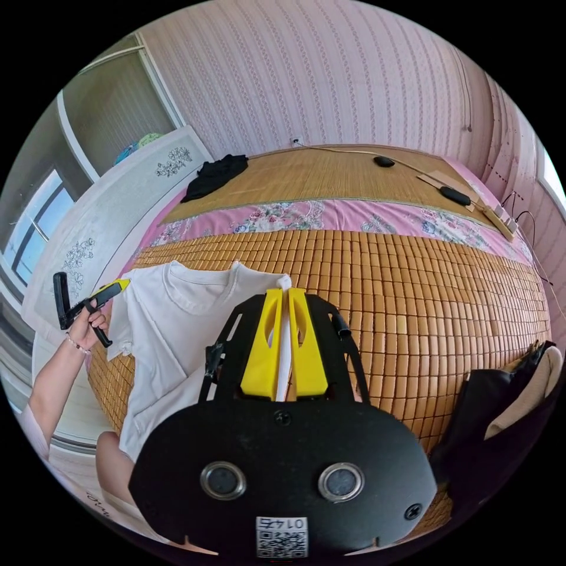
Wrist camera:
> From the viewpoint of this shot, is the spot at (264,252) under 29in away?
yes
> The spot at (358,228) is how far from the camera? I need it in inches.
about 20.2in
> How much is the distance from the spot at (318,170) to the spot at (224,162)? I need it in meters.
about 0.928m
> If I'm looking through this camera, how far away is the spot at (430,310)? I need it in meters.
about 0.321m
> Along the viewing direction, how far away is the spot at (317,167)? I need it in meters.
about 0.853m
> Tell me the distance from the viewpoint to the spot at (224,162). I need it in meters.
about 1.182m
